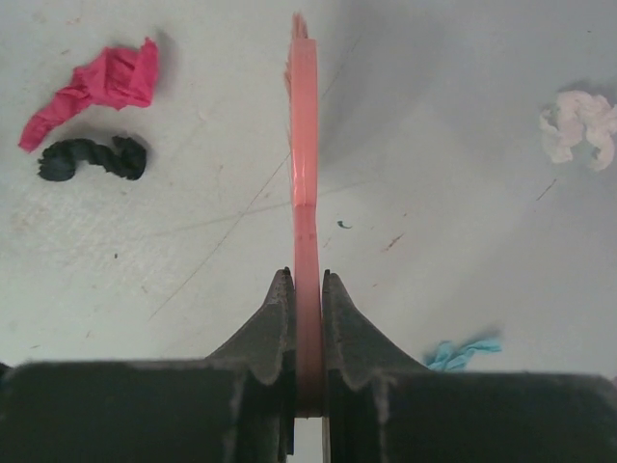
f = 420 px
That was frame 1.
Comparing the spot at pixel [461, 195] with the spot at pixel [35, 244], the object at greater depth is the spot at pixel [461, 195].
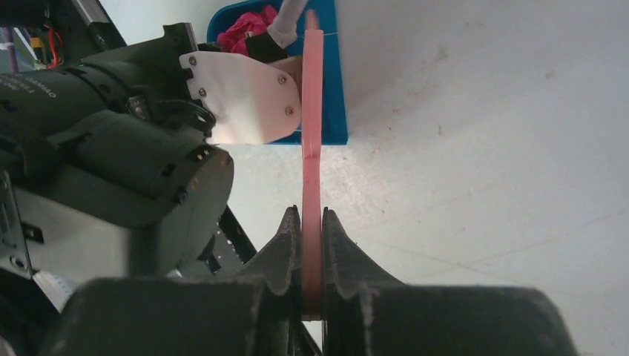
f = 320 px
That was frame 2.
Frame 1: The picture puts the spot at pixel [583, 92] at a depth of 318 mm.
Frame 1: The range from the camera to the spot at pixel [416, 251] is 348 mm.
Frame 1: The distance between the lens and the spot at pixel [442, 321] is 378 mm.
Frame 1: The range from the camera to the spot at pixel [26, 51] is 253 mm.
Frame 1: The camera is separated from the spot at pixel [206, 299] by 330 mm.
